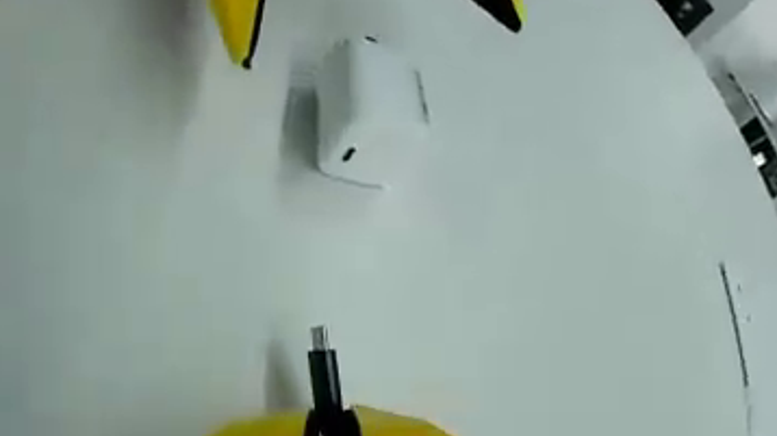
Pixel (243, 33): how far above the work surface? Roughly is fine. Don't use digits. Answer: forty millimetres
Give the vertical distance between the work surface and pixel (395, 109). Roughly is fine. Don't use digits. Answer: thirty-eight millimetres
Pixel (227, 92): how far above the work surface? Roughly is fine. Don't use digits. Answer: zero millimetres
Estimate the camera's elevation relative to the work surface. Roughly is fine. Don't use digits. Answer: one hundred thirty-six millimetres
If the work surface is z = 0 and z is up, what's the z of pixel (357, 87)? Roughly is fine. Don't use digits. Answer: thirty-four millimetres
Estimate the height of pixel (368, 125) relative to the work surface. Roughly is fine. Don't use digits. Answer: thirty-two millimetres
